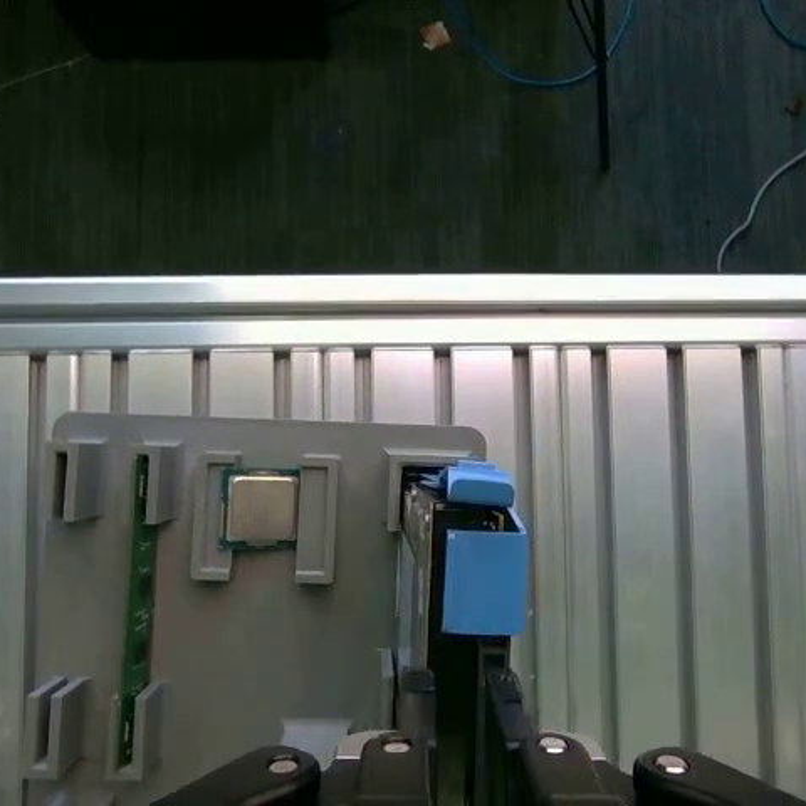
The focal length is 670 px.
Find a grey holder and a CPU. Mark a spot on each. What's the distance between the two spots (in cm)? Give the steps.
Grey holder: at (219, 657), depth: about 30.7 cm
CPU: at (262, 509), depth: about 30.3 cm
Difference across the image: about 7.3 cm
Depth difference = 30.7 - 30.3 = 0.4 cm
Straight-line distance = sqrt(difference across the image^2 + depth difference^2) = sqrt(7.3^2 + 0.4^2) = 7.3 cm
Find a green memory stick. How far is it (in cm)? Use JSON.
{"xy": [141, 573], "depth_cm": 29.2}
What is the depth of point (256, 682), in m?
0.31
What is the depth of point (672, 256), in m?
1.19
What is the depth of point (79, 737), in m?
0.30
